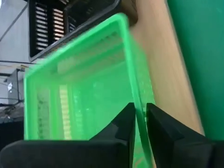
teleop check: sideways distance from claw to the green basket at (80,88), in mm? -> 76 millimetres left
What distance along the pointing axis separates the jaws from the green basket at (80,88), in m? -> ~0.098 metres
